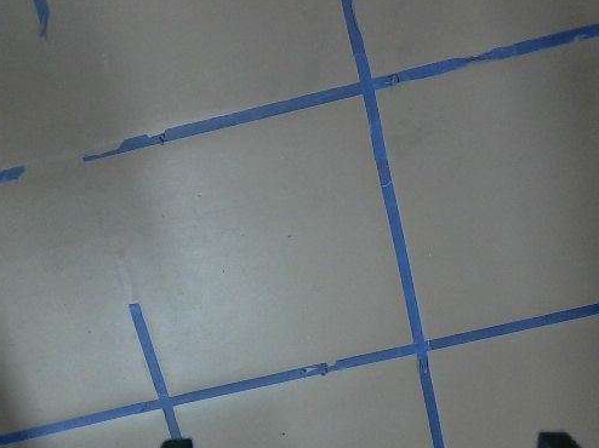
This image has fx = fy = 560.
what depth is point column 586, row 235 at Point column 586, row 235 sits about 48.9 cm away.
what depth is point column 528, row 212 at Point column 528, row 212 sits about 48.8 cm away.
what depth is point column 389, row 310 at Point column 389, row 310 sits about 50.9 cm away.
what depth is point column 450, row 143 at Point column 450, row 143 sits about 47.9 cm away.
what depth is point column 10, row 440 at Point column 10, row 440 sits about 54.8 cm away.
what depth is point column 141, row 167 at Point column 141, row 167 sits about 49.4 cm away.
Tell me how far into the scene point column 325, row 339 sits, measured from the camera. Depth: 51.7 cm.
